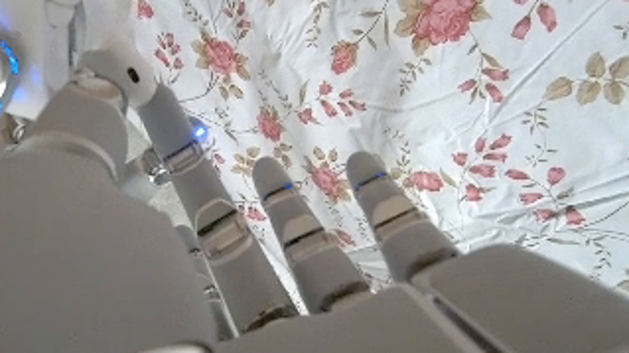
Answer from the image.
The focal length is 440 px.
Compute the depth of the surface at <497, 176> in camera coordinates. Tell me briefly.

From where the picture was taken, the surface at <497, 176> is about 59.5 cm away.

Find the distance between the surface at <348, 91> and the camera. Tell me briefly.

Measured from the camera, the surface at <348, 91> is 61.6 cm away.

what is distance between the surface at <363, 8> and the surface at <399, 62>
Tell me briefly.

The surface at <363, 8> and the surface at <399, 62> are 7.1 cm apart.

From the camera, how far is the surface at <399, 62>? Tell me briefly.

The range from the camera to the surface at <399, 62> is 56.5 cm.

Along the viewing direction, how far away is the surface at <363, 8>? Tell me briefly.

Looking through the camera, the surface at <363, 8> is about 55.3 cm away.

